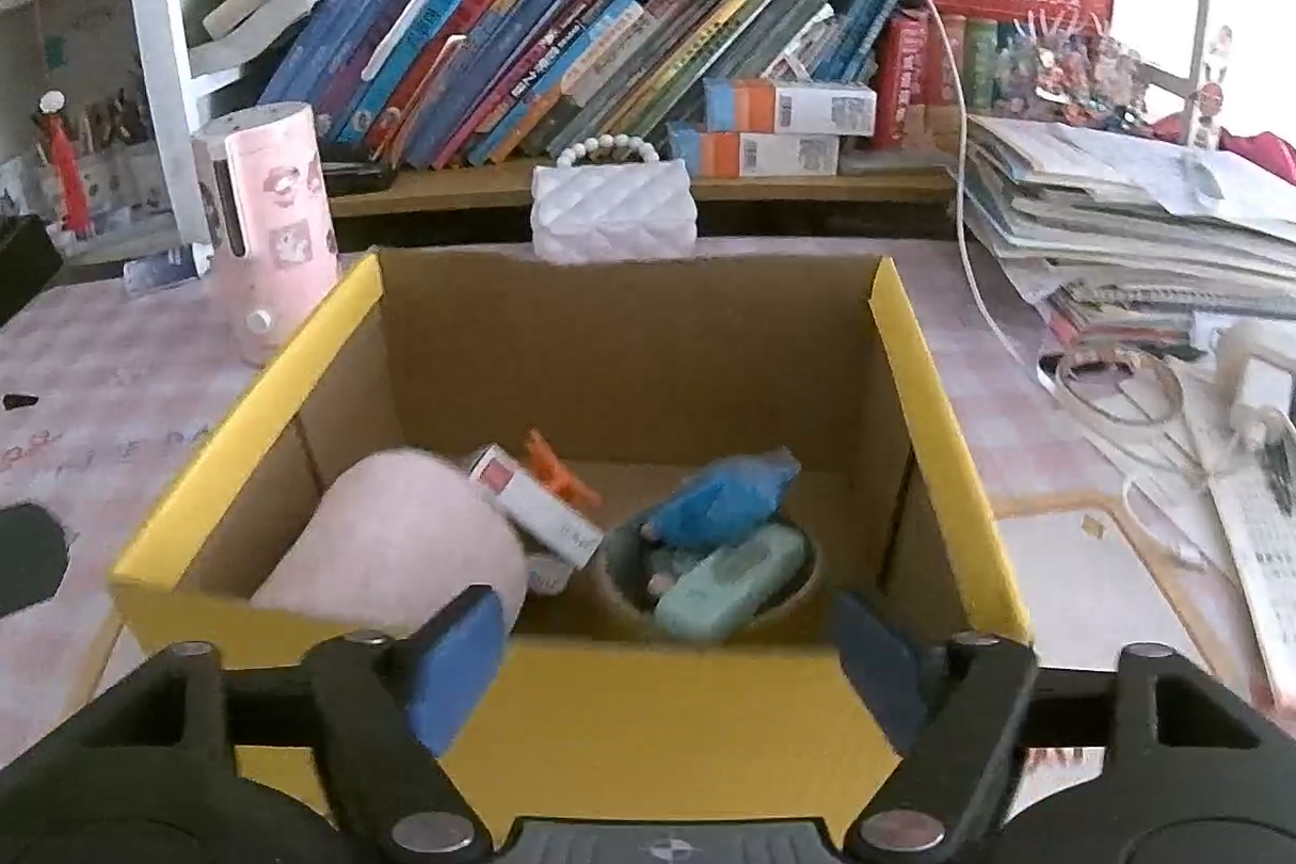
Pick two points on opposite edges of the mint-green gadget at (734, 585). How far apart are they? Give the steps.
Actual size: about 2.6 cm
Edges: (707, 556), (758, 609)
Size in the image = sqrt((758 - 707)^2 + (609 - 556)^2) = 74 px
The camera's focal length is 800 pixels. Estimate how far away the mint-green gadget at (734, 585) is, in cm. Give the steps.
Depth = focal length * actual size / size in the image = 800 * 2.6 / 74 = 28.1 cm
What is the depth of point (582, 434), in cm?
40.0
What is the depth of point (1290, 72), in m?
0.846
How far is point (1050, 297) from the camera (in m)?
0.518
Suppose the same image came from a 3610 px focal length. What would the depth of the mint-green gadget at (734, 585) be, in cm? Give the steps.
Depth = focal length * actual size / size in the image = 3610 * 2.6 / 74 = 126.8 cm
